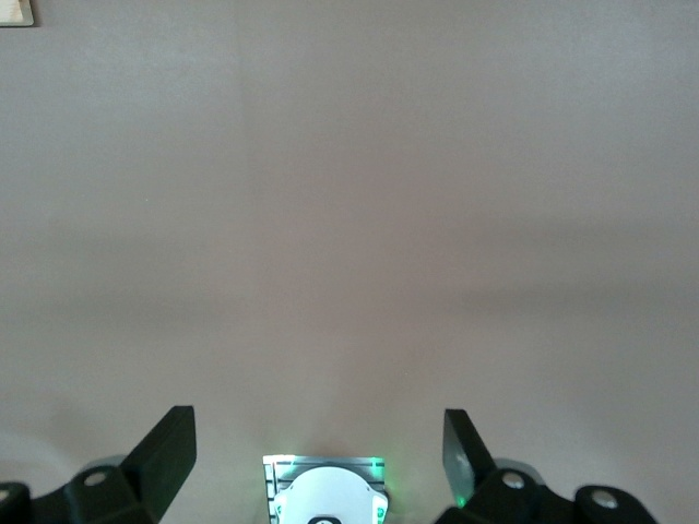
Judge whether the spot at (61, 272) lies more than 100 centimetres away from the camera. nope
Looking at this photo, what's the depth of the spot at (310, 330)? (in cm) 61.3
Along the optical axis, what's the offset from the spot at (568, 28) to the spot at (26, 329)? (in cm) 15.1
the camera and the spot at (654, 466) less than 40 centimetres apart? nope
